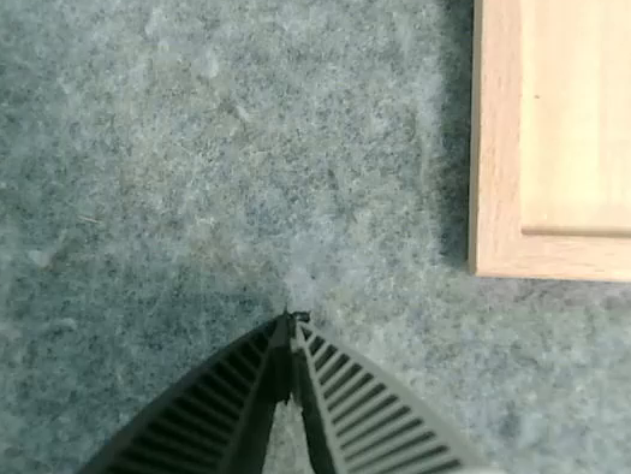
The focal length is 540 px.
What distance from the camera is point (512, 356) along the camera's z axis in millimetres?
131

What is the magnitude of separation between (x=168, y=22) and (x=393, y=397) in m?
0.113

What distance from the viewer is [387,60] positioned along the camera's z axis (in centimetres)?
14.2

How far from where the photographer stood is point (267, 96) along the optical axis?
0.469 ft

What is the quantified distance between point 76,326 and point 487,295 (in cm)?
10.5

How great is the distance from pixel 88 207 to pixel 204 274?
0.119 ft

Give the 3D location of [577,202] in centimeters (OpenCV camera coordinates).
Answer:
(6.2, -0.8, 13.0)

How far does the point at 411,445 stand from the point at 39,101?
130 mm

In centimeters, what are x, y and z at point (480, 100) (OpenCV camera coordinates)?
(3.9, -3.2, 13.0)

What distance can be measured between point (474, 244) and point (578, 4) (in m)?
0.066

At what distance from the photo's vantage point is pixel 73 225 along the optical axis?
0.143m

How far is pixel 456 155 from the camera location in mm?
138

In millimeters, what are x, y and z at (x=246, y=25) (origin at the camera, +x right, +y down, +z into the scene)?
(-18, -56, 145)

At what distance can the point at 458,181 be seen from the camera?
5.39 inches

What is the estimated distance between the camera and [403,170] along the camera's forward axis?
0.138 meters

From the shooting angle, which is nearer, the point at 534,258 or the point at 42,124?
the point at 534,258

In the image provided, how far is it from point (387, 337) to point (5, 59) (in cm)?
12.7

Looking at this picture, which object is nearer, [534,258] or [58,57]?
[534,258]

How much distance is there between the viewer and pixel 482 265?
0.411ft

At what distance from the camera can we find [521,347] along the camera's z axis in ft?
0.430
